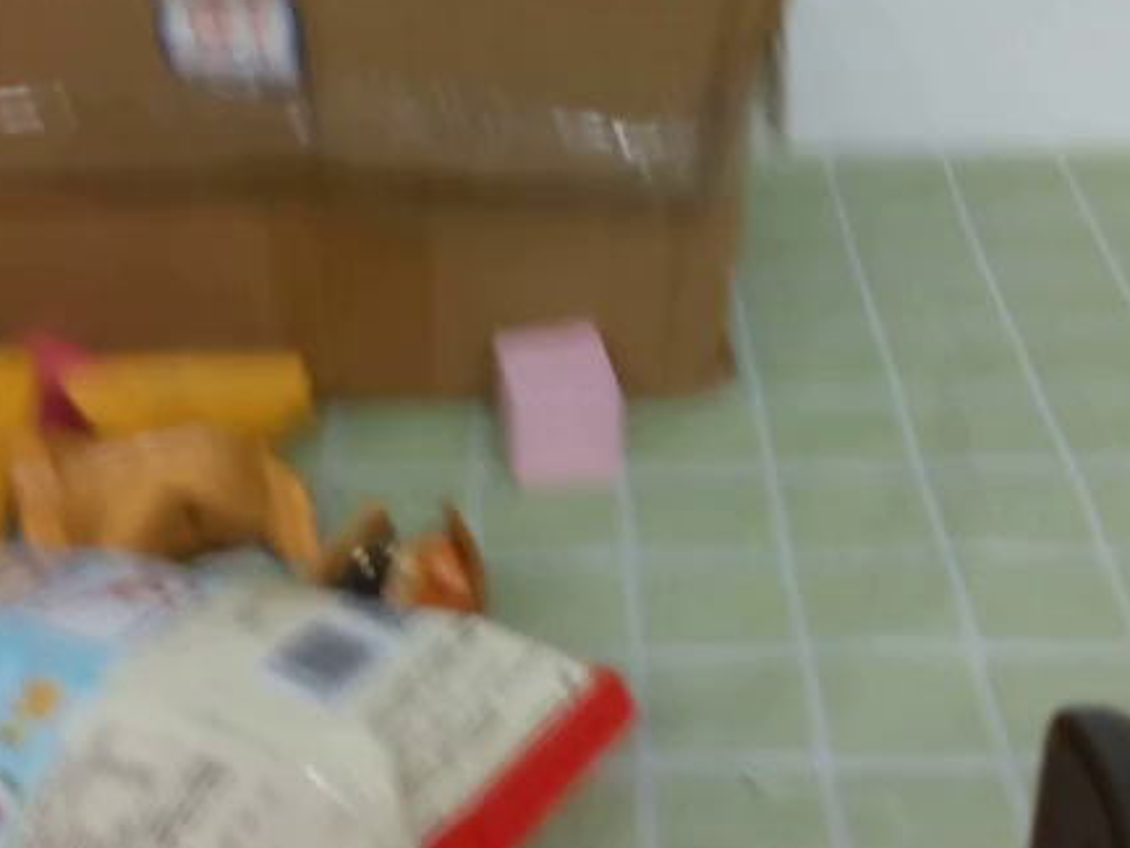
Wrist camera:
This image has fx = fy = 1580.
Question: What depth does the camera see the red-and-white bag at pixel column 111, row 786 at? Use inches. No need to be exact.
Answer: 14 inches.

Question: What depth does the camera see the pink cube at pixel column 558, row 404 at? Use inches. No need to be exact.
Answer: 20 inches.

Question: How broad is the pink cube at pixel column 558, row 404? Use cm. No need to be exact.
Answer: 4 centimeters.

